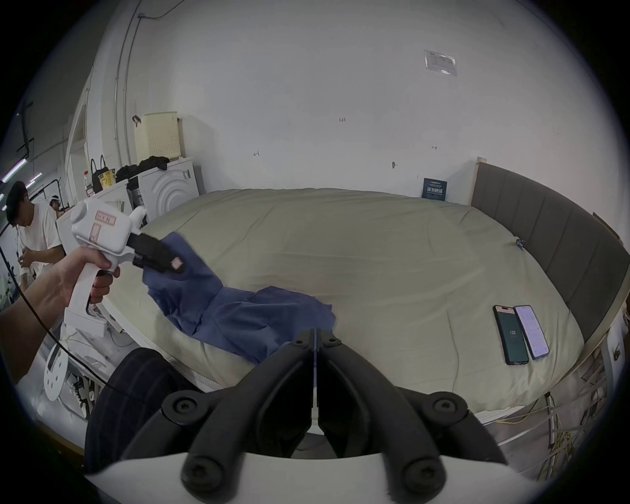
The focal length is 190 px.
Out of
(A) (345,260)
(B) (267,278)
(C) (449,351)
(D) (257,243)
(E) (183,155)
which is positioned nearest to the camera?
(C) (449,351)

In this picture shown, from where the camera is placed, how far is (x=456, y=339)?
0.869 ft

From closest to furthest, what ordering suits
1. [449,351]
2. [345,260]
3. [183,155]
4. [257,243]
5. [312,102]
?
[449,351] < [345,260] < [257,243] < [312,102] < [183,155]

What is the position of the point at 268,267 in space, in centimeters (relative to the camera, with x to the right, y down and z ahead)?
(-12.1, 4.1, 47.4)

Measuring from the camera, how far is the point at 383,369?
247 mm

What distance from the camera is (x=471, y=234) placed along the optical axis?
0.568 m

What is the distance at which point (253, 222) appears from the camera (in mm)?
722

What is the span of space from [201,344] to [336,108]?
1324 millimetres

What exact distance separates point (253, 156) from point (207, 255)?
1028 mm

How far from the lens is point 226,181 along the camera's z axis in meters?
1.414

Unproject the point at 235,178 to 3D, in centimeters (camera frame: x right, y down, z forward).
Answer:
(-65.8, -61.3, 137.7)

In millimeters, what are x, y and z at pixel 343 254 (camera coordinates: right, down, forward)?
(79, 5, 515)

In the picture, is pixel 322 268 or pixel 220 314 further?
pixel 322 268

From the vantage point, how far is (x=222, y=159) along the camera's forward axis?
130.9 centimetres

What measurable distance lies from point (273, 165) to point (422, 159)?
1040mm

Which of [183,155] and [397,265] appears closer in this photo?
[397,265]

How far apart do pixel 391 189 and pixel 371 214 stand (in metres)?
0.544

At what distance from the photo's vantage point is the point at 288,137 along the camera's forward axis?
1.122 meters

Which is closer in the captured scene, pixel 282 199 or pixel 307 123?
pixel 282 199

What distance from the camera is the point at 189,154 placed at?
1.345 metres

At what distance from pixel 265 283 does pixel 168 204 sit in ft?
4.148

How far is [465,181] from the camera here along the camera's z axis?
94.7 centimetres

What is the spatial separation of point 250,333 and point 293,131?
4.119 ft
